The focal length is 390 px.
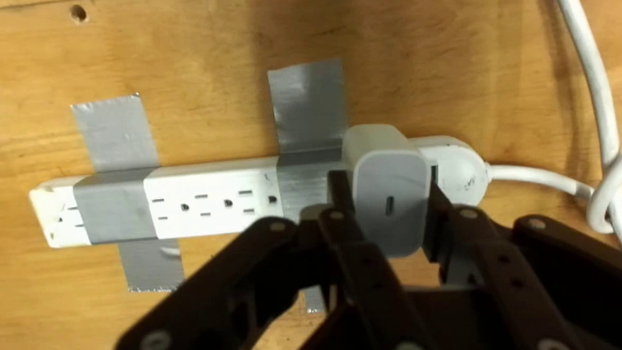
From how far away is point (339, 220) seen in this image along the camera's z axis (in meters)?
0.123

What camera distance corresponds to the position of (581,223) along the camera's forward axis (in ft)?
0.838

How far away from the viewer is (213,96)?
24.7cm

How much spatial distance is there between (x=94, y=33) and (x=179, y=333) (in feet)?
0.745

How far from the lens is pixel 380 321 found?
7.3cm

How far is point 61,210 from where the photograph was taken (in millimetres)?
250

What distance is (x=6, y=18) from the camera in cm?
24.1

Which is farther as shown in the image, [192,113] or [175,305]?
[192,113]

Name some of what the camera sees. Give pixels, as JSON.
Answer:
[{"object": "extension cord", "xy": [210, 203]}]

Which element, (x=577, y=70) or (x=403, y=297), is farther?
(x=577, y=70)

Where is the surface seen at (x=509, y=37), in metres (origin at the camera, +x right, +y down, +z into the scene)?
(0.116, -0.080, 0.225)

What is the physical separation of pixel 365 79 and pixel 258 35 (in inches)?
2.76

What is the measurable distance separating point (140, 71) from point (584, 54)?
25.5cm

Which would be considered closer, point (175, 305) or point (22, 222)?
point (175, 305)

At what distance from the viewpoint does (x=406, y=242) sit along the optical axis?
0.483ft

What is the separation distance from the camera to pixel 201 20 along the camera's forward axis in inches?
9.19

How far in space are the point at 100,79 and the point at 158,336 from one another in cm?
22.0

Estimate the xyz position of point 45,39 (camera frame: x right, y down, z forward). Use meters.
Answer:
(-0.164, -0.084, 0.243)
